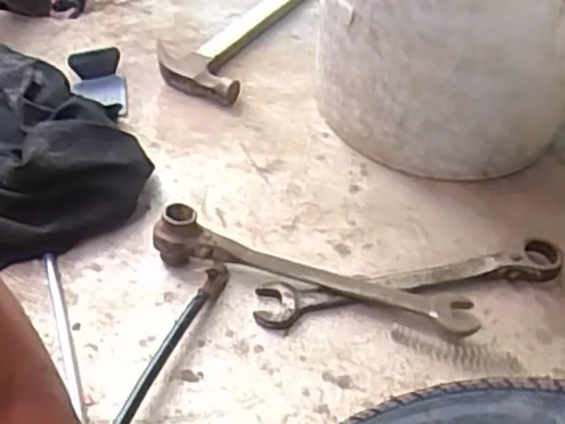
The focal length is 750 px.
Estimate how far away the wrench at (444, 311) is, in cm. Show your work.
Edges: (152, 226), (471, 333)
Real span across the line of sight ~ 28.3 cm
Span in the image = sqrt((471 - 152)**2 + (333 - 226)**2) = 336 px
Depth = focal length * real span / span in the image = 750 * 28.3 / 336 = 63.2 cm
